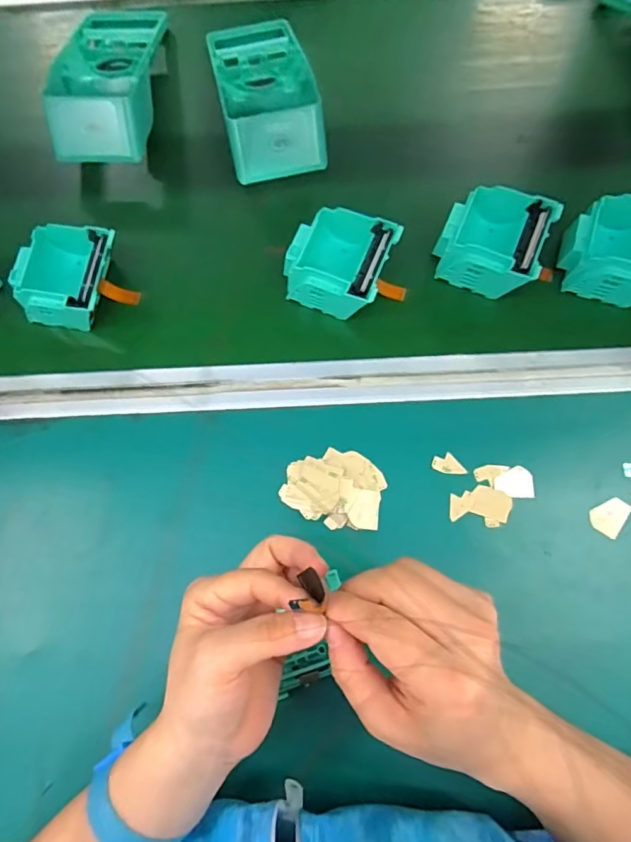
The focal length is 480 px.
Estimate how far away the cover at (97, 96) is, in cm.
43.9
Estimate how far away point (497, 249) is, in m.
0.377
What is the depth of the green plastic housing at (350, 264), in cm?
39.4
